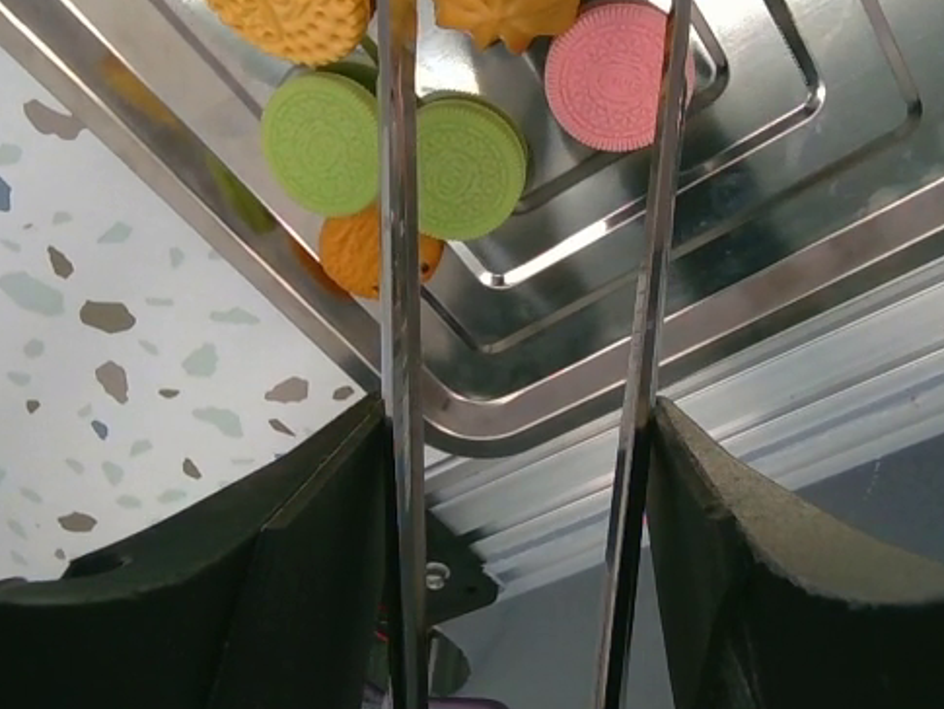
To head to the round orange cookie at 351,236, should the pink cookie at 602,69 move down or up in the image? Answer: Down.
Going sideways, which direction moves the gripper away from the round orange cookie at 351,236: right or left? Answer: Right.
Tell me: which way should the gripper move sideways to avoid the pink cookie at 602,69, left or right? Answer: Left.
